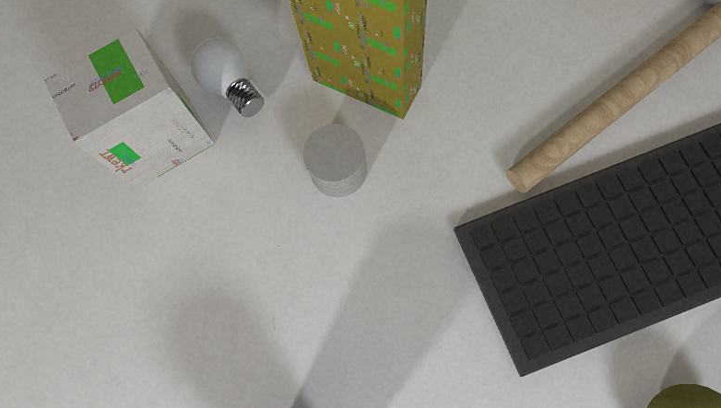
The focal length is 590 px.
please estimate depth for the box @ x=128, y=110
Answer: Roughly 439 mm
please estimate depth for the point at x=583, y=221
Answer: Roughly 486 mm
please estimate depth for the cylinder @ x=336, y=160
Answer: Roughly 488 mm
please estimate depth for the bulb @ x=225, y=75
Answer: Roughly 521 mm
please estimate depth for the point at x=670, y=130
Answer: Roughly 522 mm
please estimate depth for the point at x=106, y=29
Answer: Roughly 594 mm
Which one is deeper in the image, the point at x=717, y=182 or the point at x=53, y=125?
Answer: The point at x=53, y=125
